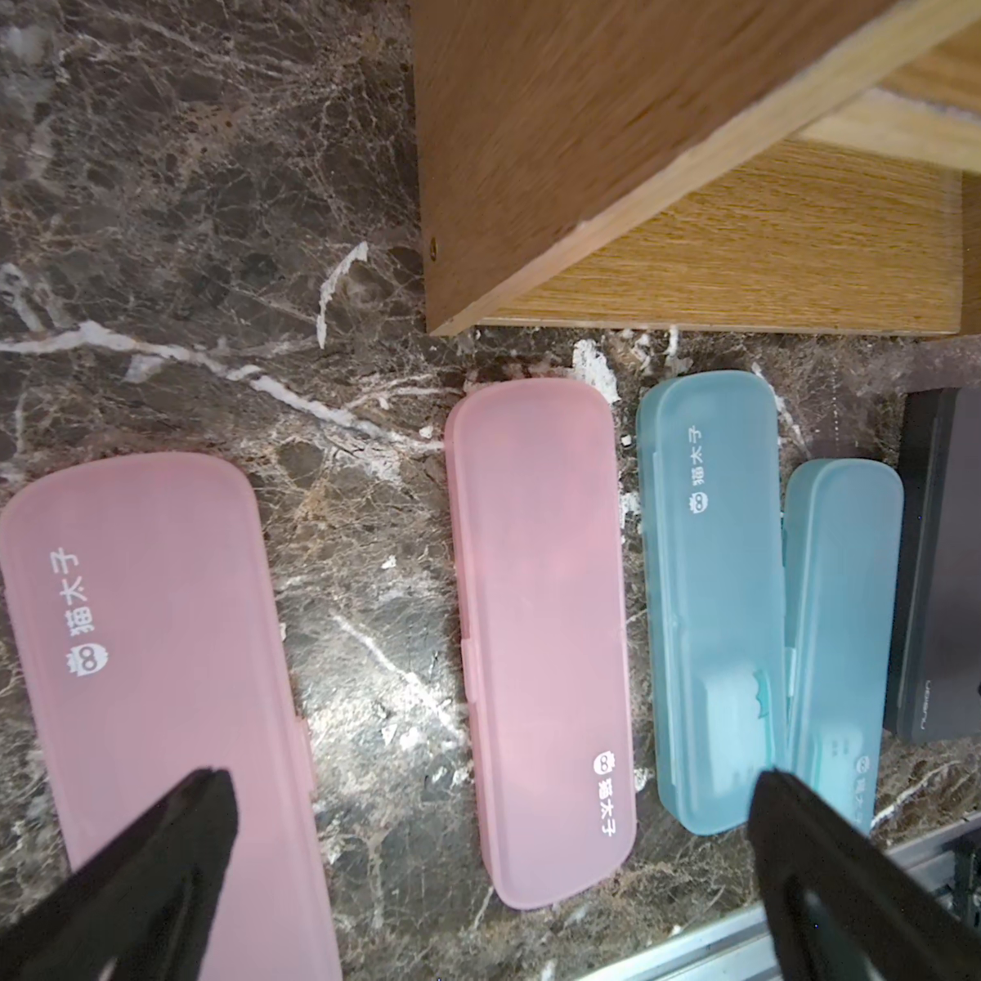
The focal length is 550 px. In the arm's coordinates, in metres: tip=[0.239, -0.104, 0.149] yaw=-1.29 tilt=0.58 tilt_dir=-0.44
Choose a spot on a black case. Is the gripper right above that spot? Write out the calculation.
Black case: pixel (962, 423)
Spot straight below the gripper: (353, 606)
Offset right in the image ~ 0.341 m
Offset up in the image ~ 0.075 m
Image right, in the arm's axes = (cos(yaw), sin(yaw)) = (cos(-1.29), sin(-1.29)) = (0.277, -0.961)
Image up, in the arm's axes = (-sin(yaw), cos(yaw)) = (0.961, 0.277)
Move = offset right * image right + offset up * image up = 0.341 * (0.277, -0.961) + 0.075 * (0.961, 0.277) = (0.167, -0.307) m
Target = tip + move = (0.239, -0.104) + (0.167, -0.307) = (0.406, -0.411) m
Length of the move = sqrt(0.167**2 + (-0.307)**2) = 0.349 m
Lined up (within 0.02 m)? 0.349 >= 0.02, so no
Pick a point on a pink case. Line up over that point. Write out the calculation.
Pink case: pixel (128, 539)
Spot straight below the gripper: (353, 606)
Offset right in the image ~ -0.074 m
Offset up in the image ~ 0.032 m
Image right, in the arm's axes = (cos(yaw), sin(yaw)) = (cos(-1.29), sin(-1.29)) = (0.277, -0.961)
Image up, in the arm's axes = (-sin(yaw), cos(yaw)) = (0.961, 0.277)
Move = offset right * image right + offset up * image up = -0.074 * (0.277, -0.961) + 0.032 * (0.961, 0.277) = (0.010, 0.080) m
Target = tip + move = (0.239, -0.104) + (0.010, 0.080) = (0.249, -0.024) m
Length of the move = sqrt(0.010**2 + 0.080**2) = 0.081 m
Already lined up (within 0.02 m)? 0.081 >= 0.02, so no
